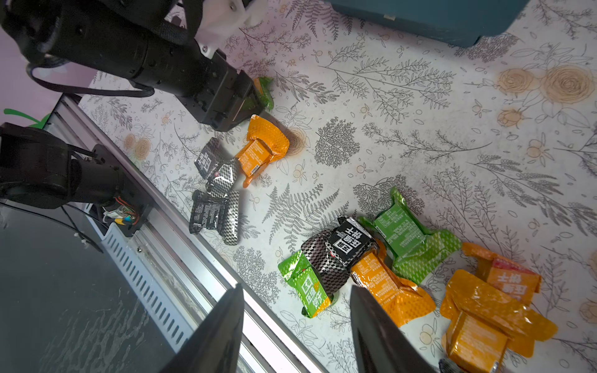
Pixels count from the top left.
How much distance separates the camera from the point at column 525, row 22 in mm? Answer in a sentence.
I'd say 229 millimeters.
Please determine how far apart the point at column 312, row 161 and the point at column 525, row 22 are. (Unit: mm) Answer in a sentence.
They're about 271 millimeters apart.
The point at column 172, row 341 is how far from the camera in mm? Answer in a sentence.
The camera is 292 millimeters from the point at column 172, row 341.
What's the 3D distance the point at column 48, row 353 to the point at column 447, row 86 in mm? Tell me briefly.
Just about 715 millimeters.
So is the point at column 447, row 86 further from the camera than 570 millimeters, would you say?
No
whats closer to the camera the point at column 324, row 14 or the point at column 356, row 260
Answer in a sentence.
The point at column 356, row 260 is closest.
Is the point at column 48, row 353 farther from the camera than the point at column 312, row 161, or is it the other way around? Answer in a sentence.
The point at column 48, row 353 sits farther back.
Please give distance of the point at column 356, row 260 from the point at column 324, row 14. (Unit: mm) Tell me briefly.
roughly 324 millimeters
